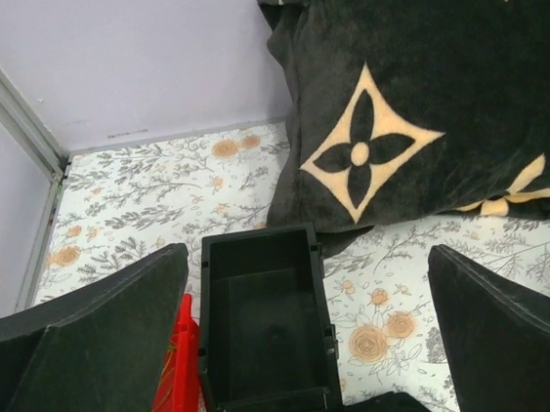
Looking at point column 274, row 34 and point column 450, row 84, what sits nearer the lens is point column 450, row 84.
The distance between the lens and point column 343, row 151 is 17.2 inches.
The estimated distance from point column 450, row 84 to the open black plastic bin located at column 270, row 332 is 12.5 inches.
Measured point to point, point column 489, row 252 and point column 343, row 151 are 8.6 inches apart.
